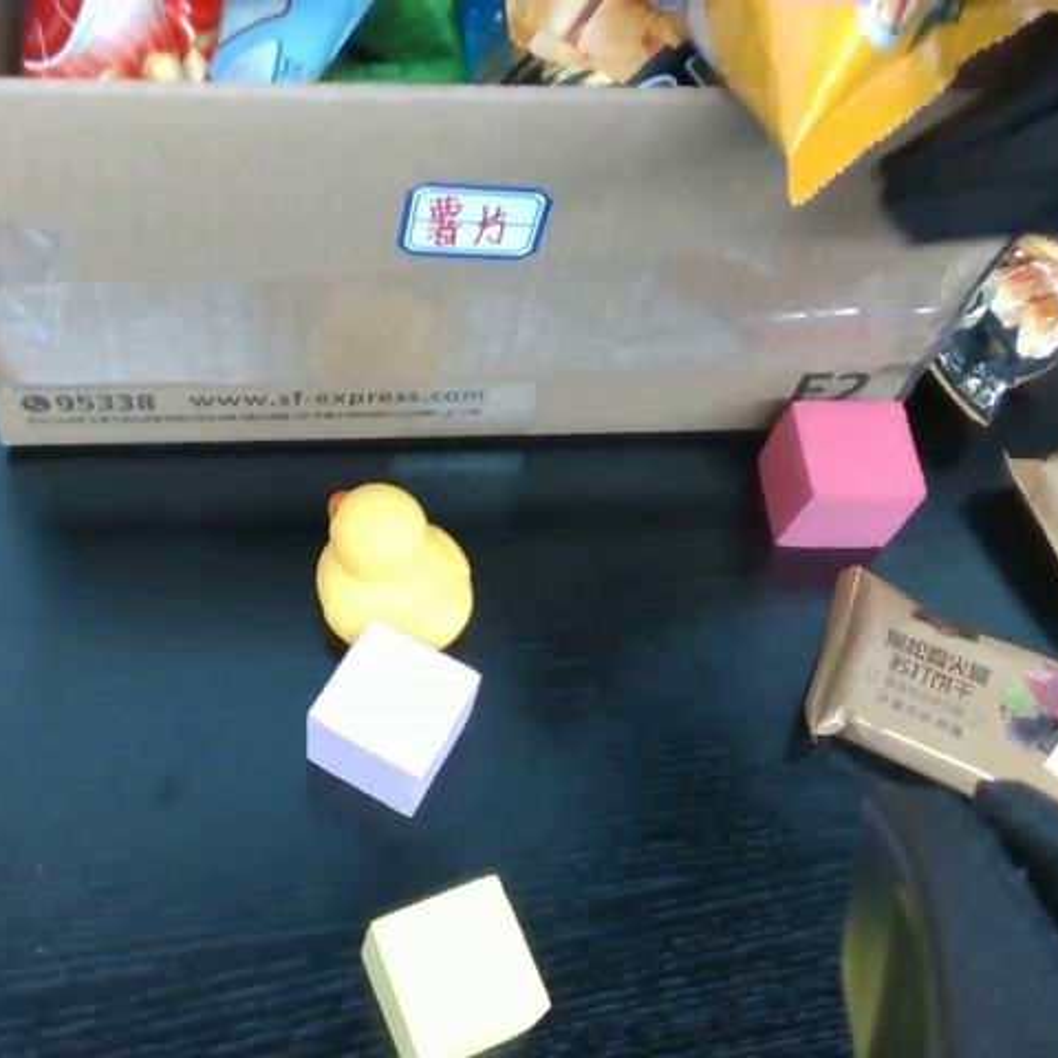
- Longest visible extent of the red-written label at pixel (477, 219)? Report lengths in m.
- 0.040 m
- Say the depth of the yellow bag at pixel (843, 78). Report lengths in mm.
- 293 mm
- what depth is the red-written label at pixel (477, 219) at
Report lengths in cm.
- 36.4 cm
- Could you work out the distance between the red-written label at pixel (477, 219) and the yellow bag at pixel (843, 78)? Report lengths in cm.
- 10.6 cm
